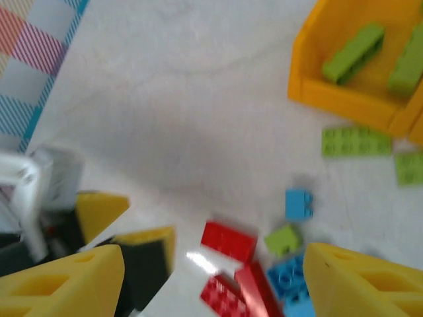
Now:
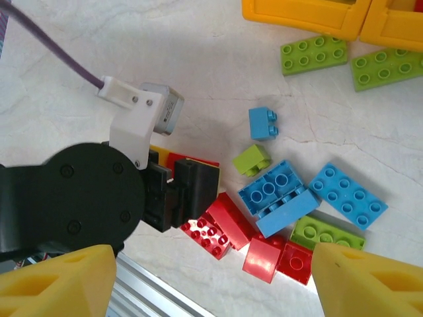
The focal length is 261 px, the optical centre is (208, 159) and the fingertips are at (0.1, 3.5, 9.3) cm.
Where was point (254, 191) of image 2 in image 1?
[282, 274]
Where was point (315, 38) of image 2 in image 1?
[359, 129]
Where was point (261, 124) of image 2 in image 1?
[297, 206]
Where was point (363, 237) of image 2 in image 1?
out of view
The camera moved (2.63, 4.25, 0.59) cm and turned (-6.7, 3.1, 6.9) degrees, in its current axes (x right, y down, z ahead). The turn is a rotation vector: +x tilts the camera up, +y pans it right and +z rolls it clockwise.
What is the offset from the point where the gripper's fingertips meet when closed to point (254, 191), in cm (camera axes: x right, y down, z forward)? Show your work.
Same point in image 1: (282, 274)
Lens distortion: small
Corrected for the turn = (282, 274) rotated by (6.7, -3.1, -6.9) degrees = (275, 230)
Shift in y = 230 - 191 = 39 px
Pixels from centre = 230 - 159 = 71 px
Depth = (focal length · move down - pixels from centre · move ahead) / shift = (261 · 4.25 - 71 · 0.59) / 39 = (1109.25 - 41.89) / 39 = 1067.36 / 39 = 27.4 cm
Right of the camera = (x - centre x) · depth / focal length = (254 - 208) · 27.4 / 261 = 4.8 cm
Down from the camera = (y - centre y) · depth / focal length = (191 - 159) · 27.4 / 261 = 3.4 cm
Offset = (right, down, depth) - fingertips = (4.8, 3.4, 27.4) - (0.1, 3.5, 9.3) = (4.7, -0.1, 18.1) cm
If I closed now, would that point be between the fingertips? no
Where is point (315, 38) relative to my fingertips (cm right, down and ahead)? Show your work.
Same point in image 1: (359, 129)
Lens distortion: small
Corrected for the turn = (359, 129) rotated by (6.7, -3.1, -6.9) degrees = (338, 82)
Shift in y = 82 - 38 = 44 px
Pixels from centre = 82 - 159 = -77 px
Depth = (focal length · move down - pixels from centre · move ahead) / shift = (261 · 4.25 - (-77) · 0.59) / 44 = (1109.25 - (-45.43)) / 44 = 1154.68 / 44 = 26.2 cm
Right of the camera ≈ 10.9 cm
Down from the camera ≈ -12.3 cm
Offset = (right, down, depth) - fingertips = (10.9, -12.3, 26.2) - (0.1, 3.5, 9.3) = (10.8, -15.8, 16.9) cm
If I closed now, would that point be between the fingertips? no
